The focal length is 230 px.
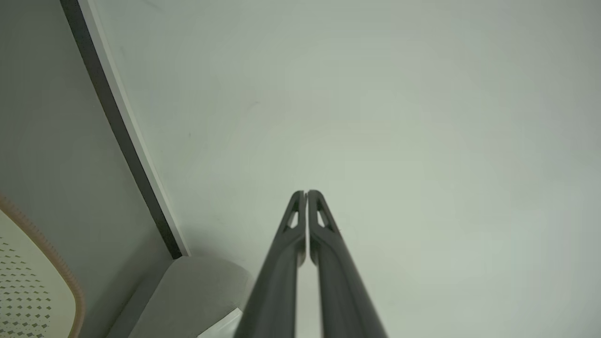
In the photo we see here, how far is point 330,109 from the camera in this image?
1.807 feet

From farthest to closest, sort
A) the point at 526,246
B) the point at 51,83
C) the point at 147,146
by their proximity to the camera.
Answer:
1. the point at 526,246
2. the point at 147,146
3. the point at 51,83

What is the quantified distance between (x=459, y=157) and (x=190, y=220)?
0.816m

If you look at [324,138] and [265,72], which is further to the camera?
[324,138]

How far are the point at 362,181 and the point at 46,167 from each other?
70.7 centimetres

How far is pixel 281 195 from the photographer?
2.259 ft

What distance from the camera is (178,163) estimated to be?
64.3cm

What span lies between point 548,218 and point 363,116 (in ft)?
2.277

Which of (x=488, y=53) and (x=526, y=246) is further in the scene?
(x=526, y=246)

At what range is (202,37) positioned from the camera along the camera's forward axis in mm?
480

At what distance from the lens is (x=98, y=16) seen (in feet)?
1.504

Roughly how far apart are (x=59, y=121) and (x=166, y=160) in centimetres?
23.3

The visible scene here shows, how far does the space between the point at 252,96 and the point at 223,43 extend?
0.121 m

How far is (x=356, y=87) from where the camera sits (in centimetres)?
52.4

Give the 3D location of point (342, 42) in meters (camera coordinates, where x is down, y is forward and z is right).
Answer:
(-0.286, 0.478, 0.092)

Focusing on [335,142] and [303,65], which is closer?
[303,65]

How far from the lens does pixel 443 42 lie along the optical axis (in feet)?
1.525

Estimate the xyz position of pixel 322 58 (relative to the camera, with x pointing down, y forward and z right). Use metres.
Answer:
(-0.260, 0.495, 0.052)

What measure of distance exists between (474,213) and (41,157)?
3.506 ft

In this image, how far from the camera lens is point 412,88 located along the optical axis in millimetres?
517

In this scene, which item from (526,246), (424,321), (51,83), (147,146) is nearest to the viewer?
(51,83)

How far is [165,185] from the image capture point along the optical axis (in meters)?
0.685

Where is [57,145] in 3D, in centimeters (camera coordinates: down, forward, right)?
(-6.8, 44.9, -49.0)
